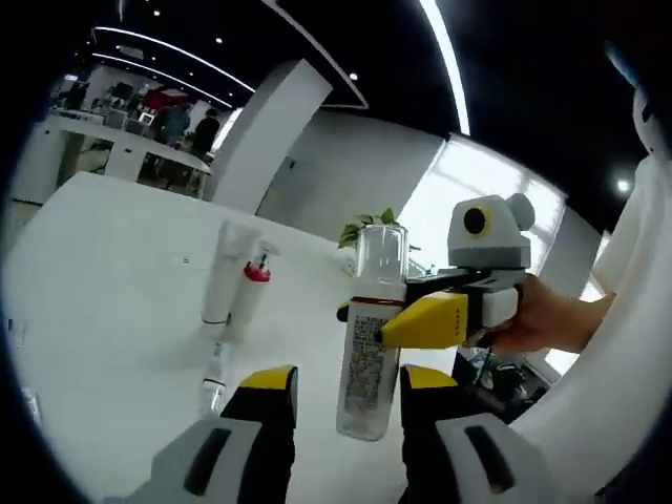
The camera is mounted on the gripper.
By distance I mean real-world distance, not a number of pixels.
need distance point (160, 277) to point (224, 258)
around 20.9 centimetres
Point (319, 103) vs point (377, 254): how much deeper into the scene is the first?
around 227.2 centimetres
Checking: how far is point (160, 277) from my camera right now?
around 30.8 centimetres
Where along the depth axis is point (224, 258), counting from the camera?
around 24.7 centimetres
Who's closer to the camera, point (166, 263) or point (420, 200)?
point (166, 263)
